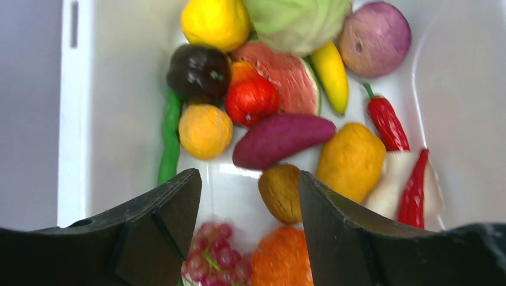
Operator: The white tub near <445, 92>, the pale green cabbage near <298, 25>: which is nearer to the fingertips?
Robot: pale green cabbage
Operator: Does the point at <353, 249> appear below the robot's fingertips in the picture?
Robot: yes
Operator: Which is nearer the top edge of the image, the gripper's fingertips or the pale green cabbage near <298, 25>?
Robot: the pale green cabbage near <298, 25>
